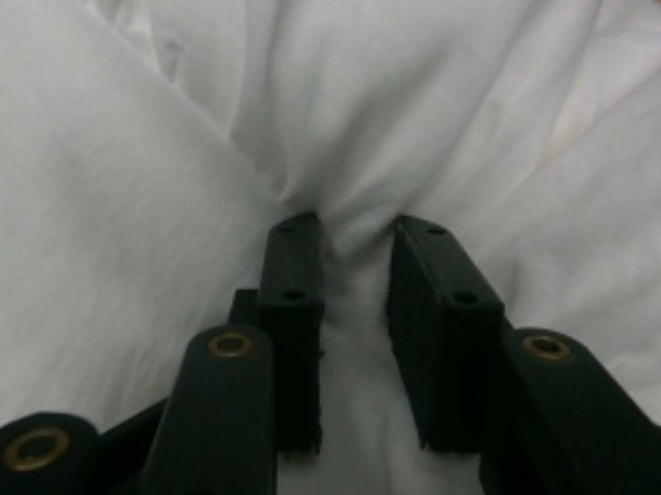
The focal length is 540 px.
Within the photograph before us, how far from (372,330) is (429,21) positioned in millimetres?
66

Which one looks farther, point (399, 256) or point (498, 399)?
point (399, 256)

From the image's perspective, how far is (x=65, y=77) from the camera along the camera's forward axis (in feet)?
0.415

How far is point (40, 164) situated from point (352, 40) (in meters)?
0.072

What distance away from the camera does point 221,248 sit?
0.118m

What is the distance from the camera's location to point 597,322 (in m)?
0.131

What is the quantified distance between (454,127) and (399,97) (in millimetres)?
16

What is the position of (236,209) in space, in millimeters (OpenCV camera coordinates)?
(-22, -9, 122)

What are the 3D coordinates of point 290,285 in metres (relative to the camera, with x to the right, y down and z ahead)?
(-0.006, 0.006, 0.085)

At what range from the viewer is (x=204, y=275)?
0.379ft

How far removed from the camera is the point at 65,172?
0.378 feet

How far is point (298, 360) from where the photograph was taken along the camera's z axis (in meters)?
0.082

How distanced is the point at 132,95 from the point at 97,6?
31 mm

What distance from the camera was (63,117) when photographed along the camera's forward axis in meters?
0.121

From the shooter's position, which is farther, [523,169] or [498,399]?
[523,169]

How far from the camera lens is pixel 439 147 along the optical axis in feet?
0.401

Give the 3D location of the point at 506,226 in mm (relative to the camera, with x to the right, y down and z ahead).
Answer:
(44, -5, 138)

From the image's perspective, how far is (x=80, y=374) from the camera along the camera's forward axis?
0.326 feet

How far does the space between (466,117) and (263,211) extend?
5.1cm

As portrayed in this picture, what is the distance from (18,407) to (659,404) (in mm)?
138

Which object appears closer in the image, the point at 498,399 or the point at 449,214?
the point at 498,399
